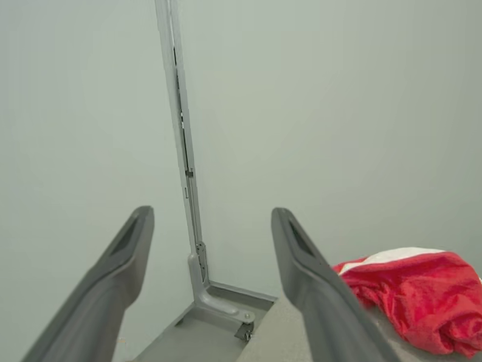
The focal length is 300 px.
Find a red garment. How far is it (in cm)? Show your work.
Location: (425, 288)
Edge pixels: (396, 331), (459, 256)
Size in the image = √((459 − 396)² + (331 − 256)²) = 98 px
Real size ≈ 12.9 cm
Depth = focal length × real size / size in the image = 300 × 12.9 / 98 = 39.5 cm
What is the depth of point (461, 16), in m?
0.543
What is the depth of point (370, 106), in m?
0.673
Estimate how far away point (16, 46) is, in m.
0.507
